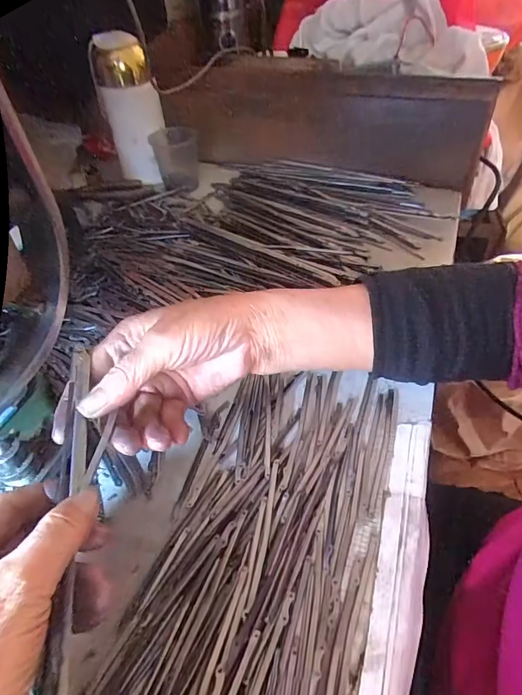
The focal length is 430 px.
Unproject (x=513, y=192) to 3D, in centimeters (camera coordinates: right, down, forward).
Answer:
(91.7, -56.2, 156.0)

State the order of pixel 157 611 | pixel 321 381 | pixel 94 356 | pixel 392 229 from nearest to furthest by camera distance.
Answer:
1. pixel 157 611
2. pixel 94 356
3. pixel 321 381
4. pixel 392 229

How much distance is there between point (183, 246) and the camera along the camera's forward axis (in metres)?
0.427

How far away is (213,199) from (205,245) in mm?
128

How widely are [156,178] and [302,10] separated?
50.5 cm

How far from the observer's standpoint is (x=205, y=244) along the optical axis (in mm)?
429

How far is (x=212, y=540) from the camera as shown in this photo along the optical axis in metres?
0.243

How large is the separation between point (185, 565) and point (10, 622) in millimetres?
104

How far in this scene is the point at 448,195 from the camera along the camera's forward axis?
52.0 centimetres

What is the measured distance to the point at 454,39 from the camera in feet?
1.918

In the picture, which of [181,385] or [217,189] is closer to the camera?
[181,385]

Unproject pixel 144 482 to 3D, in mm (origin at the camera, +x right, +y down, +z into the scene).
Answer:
(-75, 88, 278)

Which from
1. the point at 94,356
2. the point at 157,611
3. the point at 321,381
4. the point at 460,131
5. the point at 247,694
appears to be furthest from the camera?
the point at 460,131

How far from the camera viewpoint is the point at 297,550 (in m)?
0.239

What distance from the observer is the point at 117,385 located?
0.235 metres

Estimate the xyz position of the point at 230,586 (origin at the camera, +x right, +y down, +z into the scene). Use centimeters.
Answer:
(-1.6, 12.6, 22.6)

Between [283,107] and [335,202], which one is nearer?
[335,202]

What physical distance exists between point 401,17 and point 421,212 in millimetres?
345

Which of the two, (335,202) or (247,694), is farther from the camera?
(335,202)

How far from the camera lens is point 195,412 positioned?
1.015 feet

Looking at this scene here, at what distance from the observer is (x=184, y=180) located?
551 millimetres

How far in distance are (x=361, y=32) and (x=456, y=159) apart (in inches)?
9.70

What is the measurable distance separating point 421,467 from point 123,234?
37.3 centimetres
